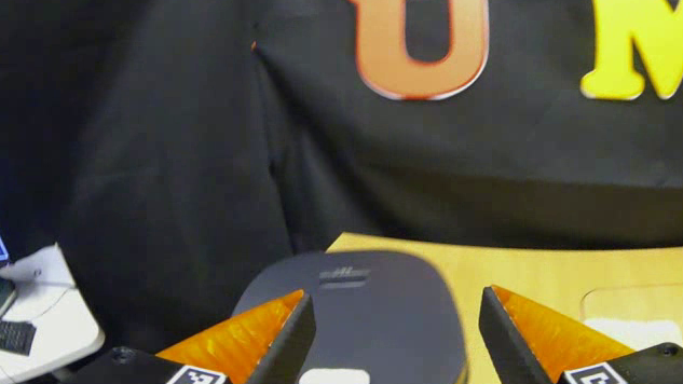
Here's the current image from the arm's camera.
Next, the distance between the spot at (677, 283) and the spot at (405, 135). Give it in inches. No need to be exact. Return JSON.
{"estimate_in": 24}
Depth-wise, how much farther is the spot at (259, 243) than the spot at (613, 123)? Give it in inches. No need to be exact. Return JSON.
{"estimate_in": 21}
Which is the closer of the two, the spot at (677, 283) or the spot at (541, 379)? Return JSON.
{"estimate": "spot at (541, 379)"}
